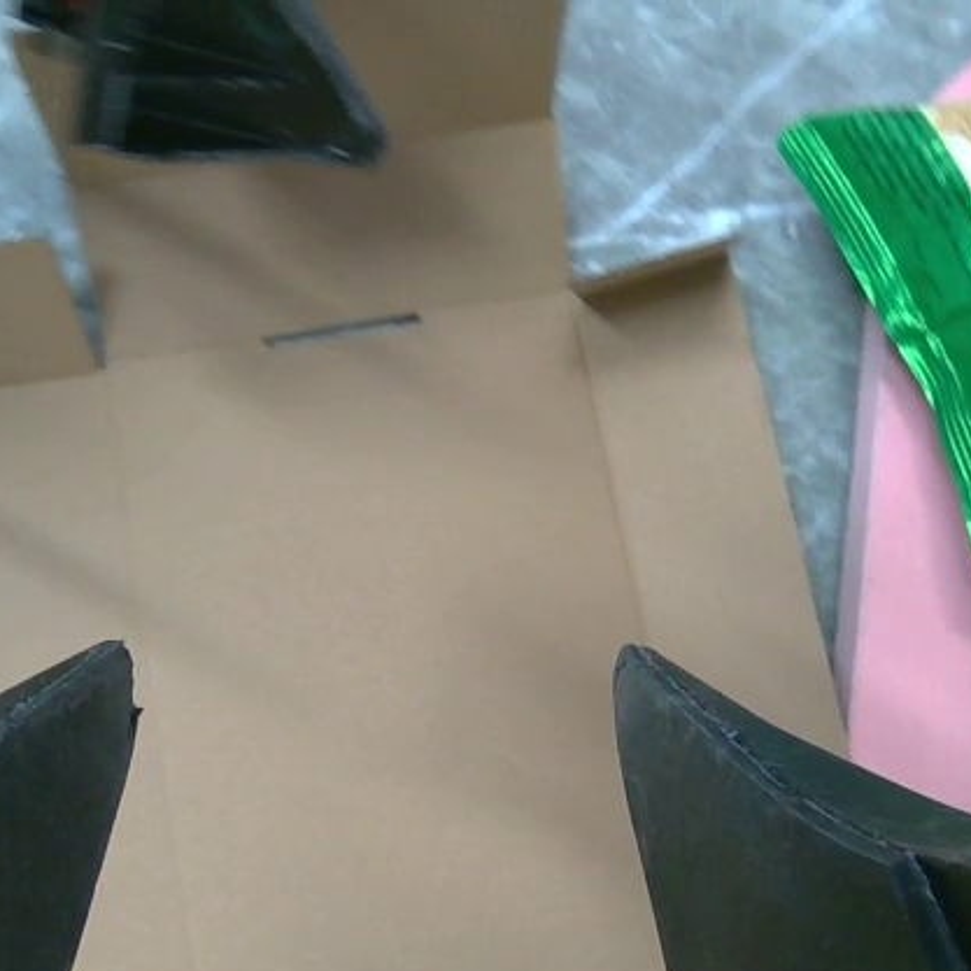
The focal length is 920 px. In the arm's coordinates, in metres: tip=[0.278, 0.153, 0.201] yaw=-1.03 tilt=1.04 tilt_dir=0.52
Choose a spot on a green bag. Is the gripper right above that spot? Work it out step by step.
Green bag: pixel (969, 350)
Spot straight below the gripper: (373, 687)
Offset right in the picture ≈ 0.191 m
Offset up in the picture ≈ 0.108 m
Picture right, in the arm's axes = (cos(yaw), sin(yaw)) = (cos(-1.03), sin(-1.03)) = (0.515, -0.857)
Picture up, in the arm's axes = (-sin(yaw), cos(yaw)) = (0.857, 0.515)
Move = offset right * picture right + offset up * picture up = 0.191 * (0.515, -0.857) + 0.108 * (0.857, 0.515) = (0.191, -0.108) m
Target = tip + move = (0.278, 0.153) + (0.191, -0.108) = (0.469, 0.045) m
Length of the move = sqrt(0.191^2 + (-0.108)^2) = 0.219 m
Lined up (within 0.02 m)? 0.219 >= 0.02, so no
